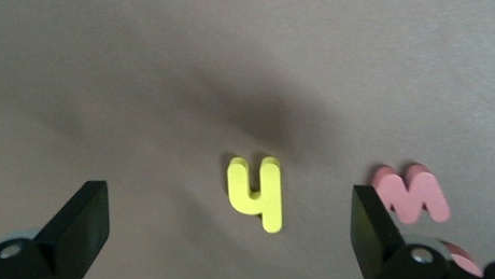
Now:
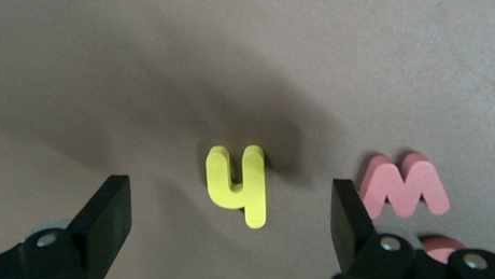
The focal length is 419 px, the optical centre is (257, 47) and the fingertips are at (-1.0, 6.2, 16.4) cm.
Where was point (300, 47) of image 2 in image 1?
[311, 68]
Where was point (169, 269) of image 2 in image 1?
[187, 272]
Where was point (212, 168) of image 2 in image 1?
[233, 177]
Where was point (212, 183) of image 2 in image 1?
[233, 191]
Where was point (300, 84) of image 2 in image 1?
[312, 101]
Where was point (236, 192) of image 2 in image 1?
[255, 199]
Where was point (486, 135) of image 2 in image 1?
[484, 148]
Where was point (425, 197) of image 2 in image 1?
[427, 206]
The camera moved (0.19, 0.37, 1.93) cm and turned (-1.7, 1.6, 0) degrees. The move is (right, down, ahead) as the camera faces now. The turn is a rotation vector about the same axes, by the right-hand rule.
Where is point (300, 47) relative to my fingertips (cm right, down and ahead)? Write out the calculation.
Same point in image 1: (311, 68)
Lens distortion: small
With the camera's turn undone = (311, 68) rotated by (1.7, -1.6, 0) degrees = (299, 56)
Parallax in y = 56 - 47 = 9 px, too small to triangulate
Estimated depth: about 16.3 cm
Right of the camera = (x - centre x) * depth / focal length = (300 - 257) * 16.3 / 419 = 1.7 cm
Down from the camera = (y - centre y) * depth / focal length = (47 - 47) * 16.3 / 419 = 0.0 cm
Offset = (right, down, depth) - fingertips = (1.7, 0.0, 16.3) - (-1.0, 6.2, 16.4) = (2.7, -6.2, -0.1) cm
Would closing now pinch that exact spot? no
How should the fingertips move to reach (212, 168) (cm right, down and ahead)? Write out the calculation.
Same point in image 1: (233, 177)
Lens distortion: small
With the camera's turn undone = (233, 177) rotated by (1.7, -1.6, 0) degrees = (221, 164)
Parallax in x = 221 - 212 = 9 px, too small to triangulate
Estimated depth: about 16.6 cm
Right of the camera = (x - centre x) * depth / focal length = (212 - 257) * 16.6 / 419 = -1.8 cm
Down from the camera = (y - centre y) * depth / focal length = (168 - 47) * 16.6 / 419 = 4.8 cm
Offset = (right, down, depth) - fingertips = (-1.8, 4.8, 16.6) - (-1.0, 6.2, 16.4) = (-0.8, -1.4, 0.2) cm
Would closing now pinch that exact spot? maybe
